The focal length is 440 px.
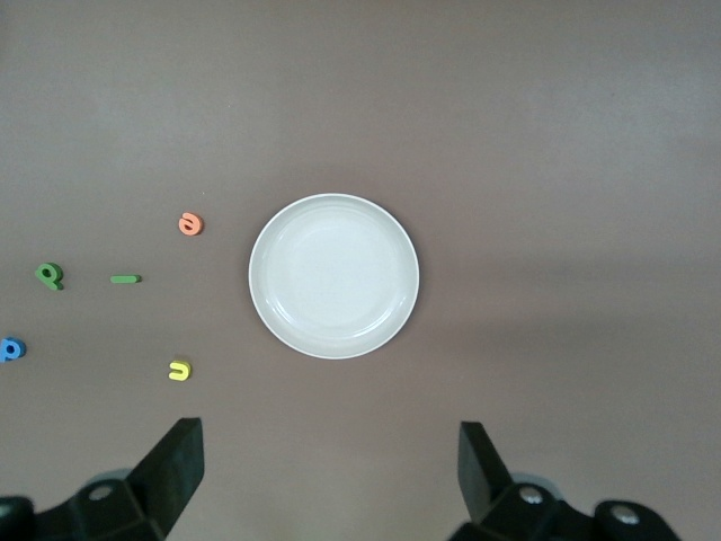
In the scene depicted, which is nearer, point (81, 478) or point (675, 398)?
point (675, 398)

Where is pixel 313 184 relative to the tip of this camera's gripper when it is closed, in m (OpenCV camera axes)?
(-0.047, -0.163, 0.346)

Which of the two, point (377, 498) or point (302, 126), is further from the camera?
point (377, 498)

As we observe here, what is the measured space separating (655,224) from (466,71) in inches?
11.33

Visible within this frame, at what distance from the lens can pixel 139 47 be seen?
481 mm

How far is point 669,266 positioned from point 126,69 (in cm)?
67.7

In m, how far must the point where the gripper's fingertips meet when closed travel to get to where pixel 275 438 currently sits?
0.46

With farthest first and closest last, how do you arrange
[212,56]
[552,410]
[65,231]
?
1. [552,410]
2. [65,231]
3. [212,56]

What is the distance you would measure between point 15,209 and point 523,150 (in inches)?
23.90

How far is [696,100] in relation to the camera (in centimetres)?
48.6

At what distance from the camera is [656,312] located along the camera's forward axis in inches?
21.10

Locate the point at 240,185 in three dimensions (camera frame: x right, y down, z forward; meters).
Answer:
(-0.144, -0.102, 0.511)

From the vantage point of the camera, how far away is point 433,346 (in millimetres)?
549

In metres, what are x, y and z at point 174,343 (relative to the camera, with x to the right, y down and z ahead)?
(-0.242, 0.090, 0.554)

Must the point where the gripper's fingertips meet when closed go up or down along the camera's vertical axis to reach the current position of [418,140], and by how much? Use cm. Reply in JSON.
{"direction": "up", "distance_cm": 21.1}

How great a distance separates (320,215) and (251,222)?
8.4cm

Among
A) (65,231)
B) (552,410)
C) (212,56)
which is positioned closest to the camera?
(212,56)

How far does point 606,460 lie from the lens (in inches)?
22.71

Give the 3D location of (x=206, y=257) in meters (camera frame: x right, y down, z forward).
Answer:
(-0.191, -0.018, 0.529)

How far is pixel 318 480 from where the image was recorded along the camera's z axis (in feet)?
1.95

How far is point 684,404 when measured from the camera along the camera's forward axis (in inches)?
21.96

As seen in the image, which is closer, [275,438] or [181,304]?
[181,304]

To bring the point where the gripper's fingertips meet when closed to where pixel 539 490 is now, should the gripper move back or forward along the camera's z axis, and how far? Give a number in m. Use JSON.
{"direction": "back", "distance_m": 0.060}

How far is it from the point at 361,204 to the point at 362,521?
439 millimetres

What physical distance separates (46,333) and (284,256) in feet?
1.08

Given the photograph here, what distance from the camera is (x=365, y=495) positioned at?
0.60m

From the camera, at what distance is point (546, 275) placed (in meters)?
0.53
